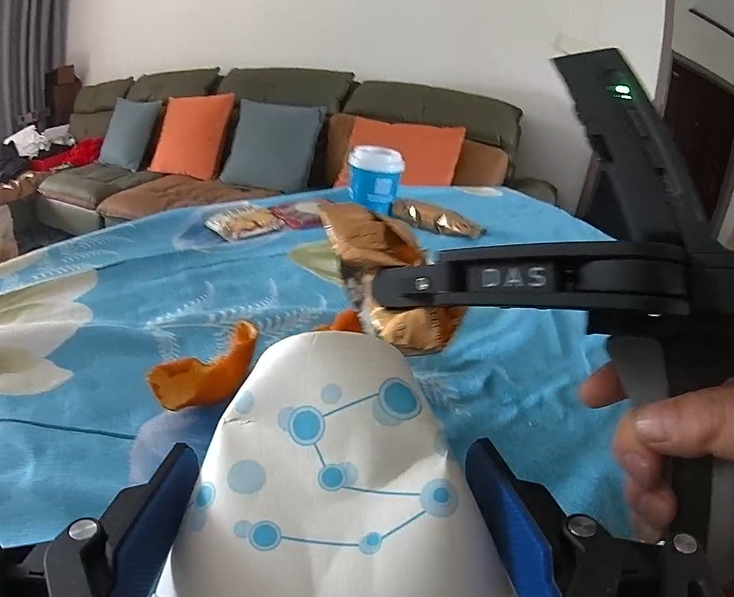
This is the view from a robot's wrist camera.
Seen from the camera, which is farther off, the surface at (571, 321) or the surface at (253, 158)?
The surface at (253, 158).
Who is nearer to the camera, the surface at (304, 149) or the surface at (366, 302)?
The surface at (366, 302).
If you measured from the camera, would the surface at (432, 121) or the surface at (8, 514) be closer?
The surface at (8, 514).
